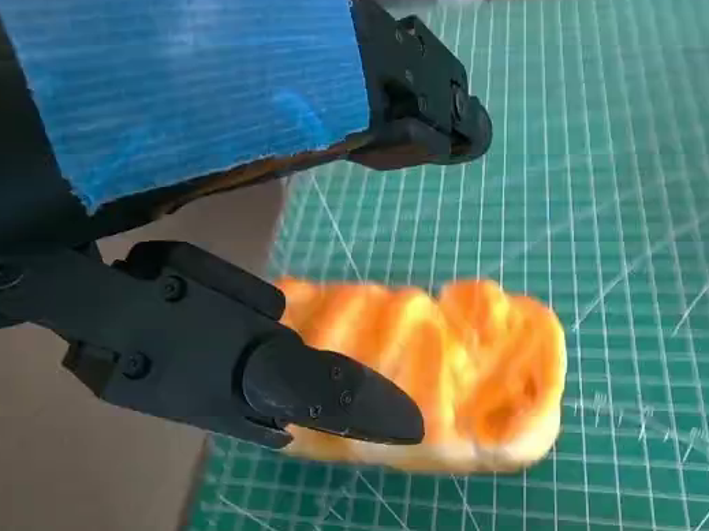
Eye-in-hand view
Operator: If you stretched a string from the spot at pixel 653,352 straight to the mat at 656,163, how long would it be, in inches?
Robot: 3.9
Operator: What's the straight distance from the spot at pixel 655,190 over to the spot at pixel 325,251, in inches?
Robot: 5.9
Operator: Which is further off, the spot at pixel 648,355 or the mat at 656,163?
Robot: mat at 656,163
Operator: depth of the spot at pixel 622,81
Give it in inches.
Robot: 10.9
Operator: What depth would a depth sensor at the camera report for the spot at pixel 653,352, in inches?
Robot: 7.5
Operator: The spot at pixel 622,81 and the spot at pixel 551,138: distance, in inches?
Robot: 2.2
Operator: Is the spot at pixel 551,138 more in the foreground than the spot at pixel 190,512? Write 1 for yes and 0 for no.
Robot: 0
Operator: Find the distance between the spot at pixel 325,251 and the camera. Give it in inches.
Robot: 10.1
